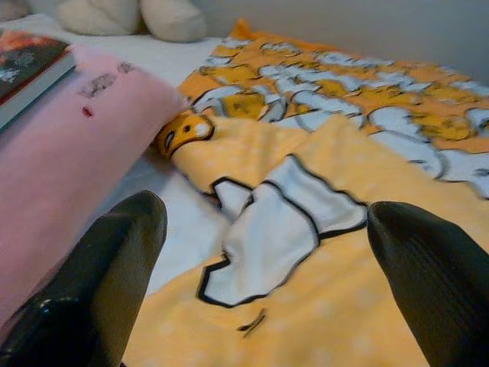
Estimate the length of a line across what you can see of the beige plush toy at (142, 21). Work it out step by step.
Real size ~ 47.7 cm
Edges: (59, 21), (204, 21)
Apparent size = 204 - 59 = 145 px
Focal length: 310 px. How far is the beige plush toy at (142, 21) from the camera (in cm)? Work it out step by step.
Distance from the camera = focal length * real size / apparent size = 310 * 47.7 / 145 = 102.0 cm
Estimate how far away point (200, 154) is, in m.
0.350
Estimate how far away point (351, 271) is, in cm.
20.6
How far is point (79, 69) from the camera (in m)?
0.279
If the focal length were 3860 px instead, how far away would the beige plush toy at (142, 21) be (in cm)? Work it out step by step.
Distance from the camera = focal length * real size / apparent size = 3860 * 47.7 / 145 = 1269.8 cm
